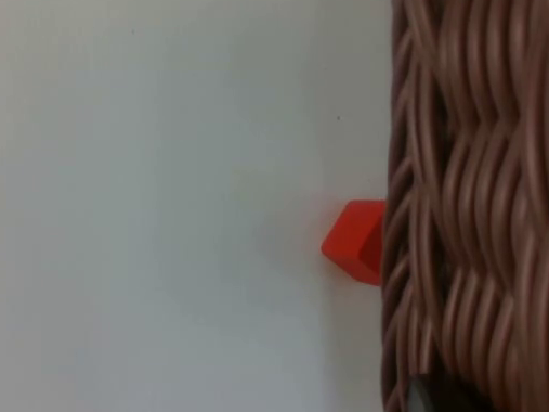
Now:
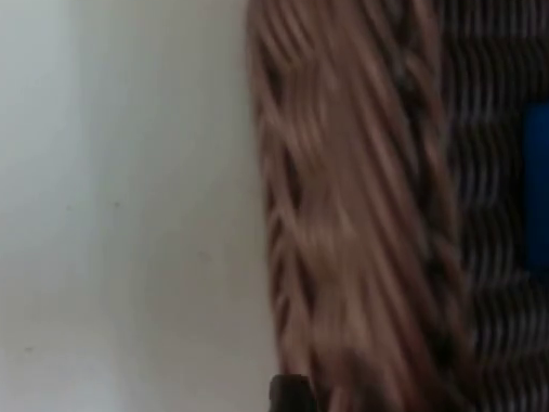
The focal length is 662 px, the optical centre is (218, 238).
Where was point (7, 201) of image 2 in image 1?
out of view
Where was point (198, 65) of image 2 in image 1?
out of view
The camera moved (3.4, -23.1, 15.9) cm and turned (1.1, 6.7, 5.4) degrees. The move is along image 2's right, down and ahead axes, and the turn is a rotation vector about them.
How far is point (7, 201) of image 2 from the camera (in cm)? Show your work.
Match in image 1: out of view, so can't triangulate
Estimated depth ≈ 15.4 cm
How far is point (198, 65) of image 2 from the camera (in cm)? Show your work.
Match in image 1: out of view, so can't triangulate
Estimated depth ≈ 18.0 cm
